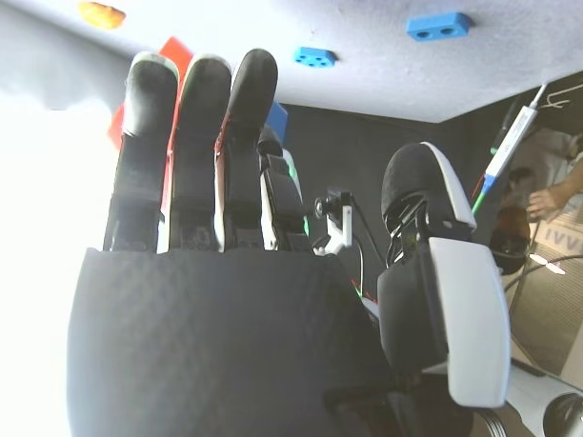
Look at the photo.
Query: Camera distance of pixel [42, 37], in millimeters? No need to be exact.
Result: 404 millimeters
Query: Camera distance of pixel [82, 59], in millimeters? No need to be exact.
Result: 457 millimeters
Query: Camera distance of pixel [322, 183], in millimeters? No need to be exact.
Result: 839 millimeters
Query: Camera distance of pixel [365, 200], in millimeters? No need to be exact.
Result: 858 millimeters
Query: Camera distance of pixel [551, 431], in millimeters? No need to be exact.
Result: 385 millimeters
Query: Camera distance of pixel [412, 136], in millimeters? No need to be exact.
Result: 792 millimeters
